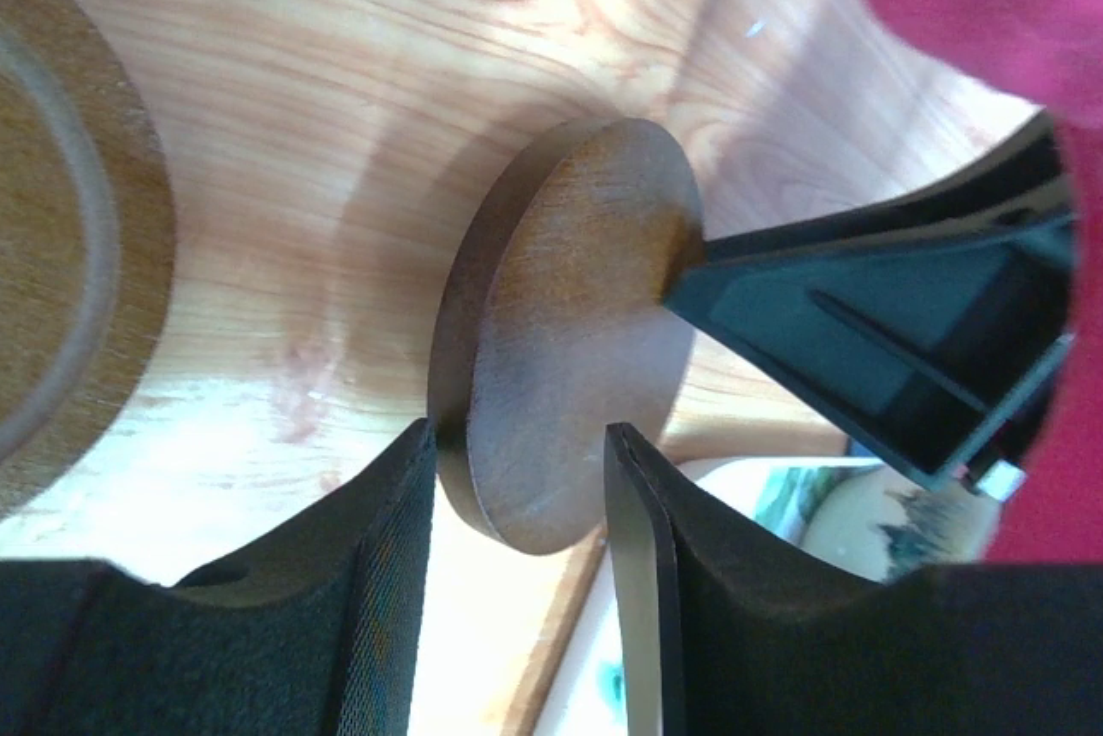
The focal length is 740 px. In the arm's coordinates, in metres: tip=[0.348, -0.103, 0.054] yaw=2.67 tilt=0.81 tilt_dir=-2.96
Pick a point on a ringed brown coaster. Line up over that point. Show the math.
Ringed brown coaster: at (563, 346)
Going straight down, the gripper lands at: (485, 396)
Offset right in the picture ~ 0.025 m
Offset up in the picture ~ 0.003 m
Picture right, in the arm's axes = (cos(yaw), sin(yaw)) = (cos(2.67), sin(2.67)) = (-0.891, 0.454)
Picture up, in the arm's axes = (-sin(yaw), cos(yaw)) = (-0.454, -0.891)
Move = offset right * picture right + offset up * picture up = 0.025 * (-0.891, 0.454) + 0.003 * (-0.454, -0.891) = (-0.024, 0.009) m
Goal = tip + move = (0.348, -0.103) + (-0.024, 0.009) = (0.324, -0.094) m
Length of the move = sqrt((-0.024)**2 + 0.009**2) = 0.026 m
Lined up to begin with (within 0.02 m)? 0.026 >= 0.02, so no
